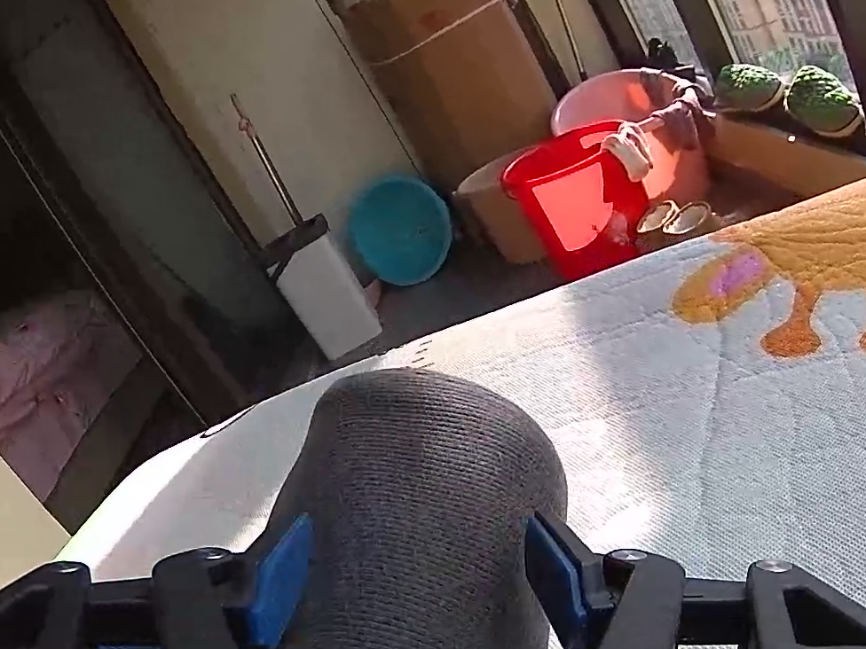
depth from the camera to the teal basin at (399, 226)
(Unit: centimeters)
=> 212.7 cm.
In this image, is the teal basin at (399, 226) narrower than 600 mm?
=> Yes.
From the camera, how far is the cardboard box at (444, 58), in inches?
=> 70.8 in.
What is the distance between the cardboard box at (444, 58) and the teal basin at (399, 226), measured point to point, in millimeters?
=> 573 mm.
